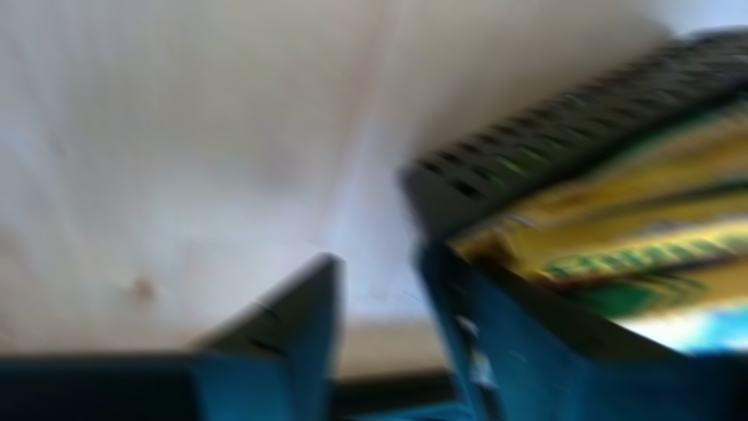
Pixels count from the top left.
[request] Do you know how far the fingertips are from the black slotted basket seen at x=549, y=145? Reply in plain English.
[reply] It's 52 millimetres.
